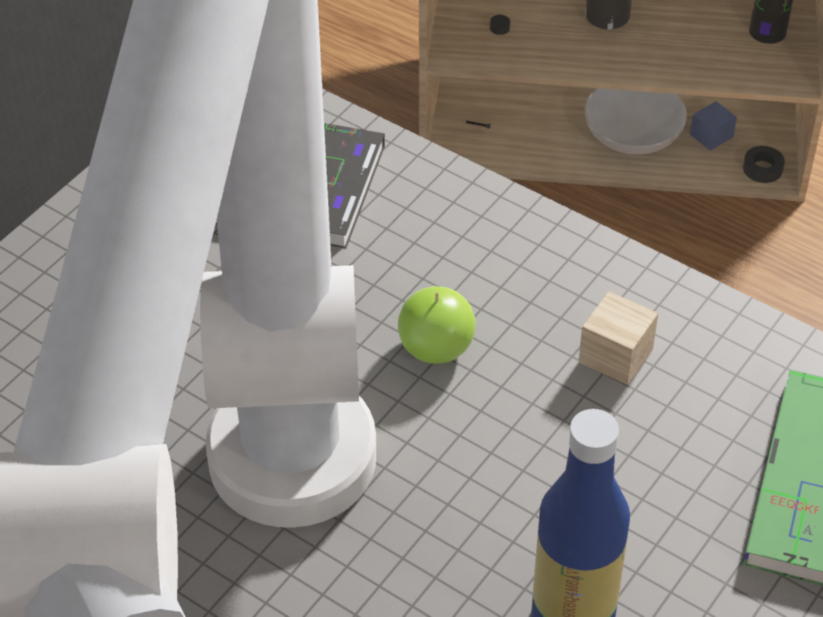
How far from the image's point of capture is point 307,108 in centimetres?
116.9

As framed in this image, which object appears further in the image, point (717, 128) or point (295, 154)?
point (717, 128)

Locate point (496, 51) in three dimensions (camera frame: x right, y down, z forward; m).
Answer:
(0.116, -0.352, 2.496)

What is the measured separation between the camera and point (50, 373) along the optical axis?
951 millimetres

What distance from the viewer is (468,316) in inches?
56.83

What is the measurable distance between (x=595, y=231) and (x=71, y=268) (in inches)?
26.96

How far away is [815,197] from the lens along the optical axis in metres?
2.581

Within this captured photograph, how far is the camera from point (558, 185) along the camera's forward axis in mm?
2599

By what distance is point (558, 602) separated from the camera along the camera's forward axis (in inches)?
49.00

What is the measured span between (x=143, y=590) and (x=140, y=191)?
0.215 meters

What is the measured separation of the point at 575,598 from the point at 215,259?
18.96 inches

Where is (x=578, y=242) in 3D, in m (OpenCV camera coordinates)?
(0.142, -0.057, 1.558)

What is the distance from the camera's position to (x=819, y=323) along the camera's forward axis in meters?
2.428

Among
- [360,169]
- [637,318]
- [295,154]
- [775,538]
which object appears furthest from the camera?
[360,169]

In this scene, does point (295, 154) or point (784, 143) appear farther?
point (784, 143)

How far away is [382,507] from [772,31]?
1328mm

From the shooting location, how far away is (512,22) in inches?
99.83
